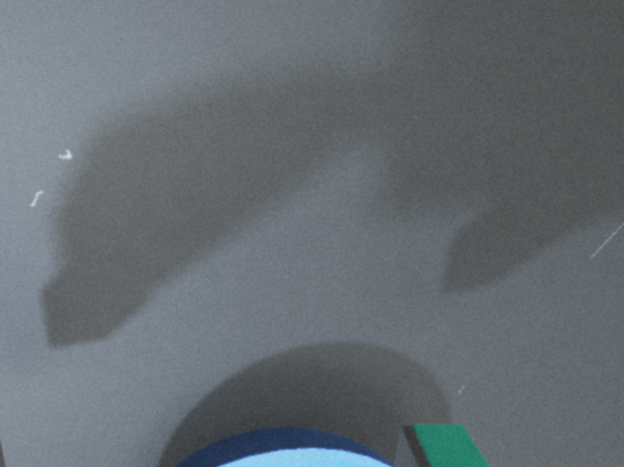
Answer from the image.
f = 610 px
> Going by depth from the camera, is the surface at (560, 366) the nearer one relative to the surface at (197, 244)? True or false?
false
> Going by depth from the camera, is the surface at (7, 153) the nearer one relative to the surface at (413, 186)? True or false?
true
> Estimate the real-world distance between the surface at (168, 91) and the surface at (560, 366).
About 136 millimetres apart.
